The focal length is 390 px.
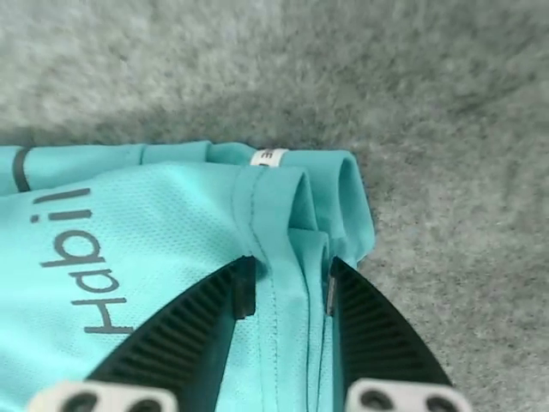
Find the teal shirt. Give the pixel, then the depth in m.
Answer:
(155, 223), 0.122 m

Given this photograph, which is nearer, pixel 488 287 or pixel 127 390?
pixel 127 390

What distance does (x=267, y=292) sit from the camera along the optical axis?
130 millimetres

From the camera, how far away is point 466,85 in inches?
4.83

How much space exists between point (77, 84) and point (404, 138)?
4.29 inches

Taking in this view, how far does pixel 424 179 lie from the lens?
0.14 meters

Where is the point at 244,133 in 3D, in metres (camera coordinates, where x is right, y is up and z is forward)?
(-0.013, 0.025, 0.132)

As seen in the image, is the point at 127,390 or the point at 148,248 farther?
the point at 148,248

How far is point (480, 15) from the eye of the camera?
114 millimetres

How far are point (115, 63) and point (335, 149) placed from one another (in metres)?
0.08

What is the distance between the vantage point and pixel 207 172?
11.8 centimetres

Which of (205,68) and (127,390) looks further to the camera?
(205,68)

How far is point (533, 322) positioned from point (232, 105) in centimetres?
15.1

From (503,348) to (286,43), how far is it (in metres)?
0.15

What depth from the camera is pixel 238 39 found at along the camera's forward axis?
0.391ft

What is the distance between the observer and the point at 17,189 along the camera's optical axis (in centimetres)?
12.8

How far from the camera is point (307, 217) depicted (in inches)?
4.82

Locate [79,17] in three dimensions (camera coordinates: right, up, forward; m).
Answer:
(-0.062, 0.057, 0.118)
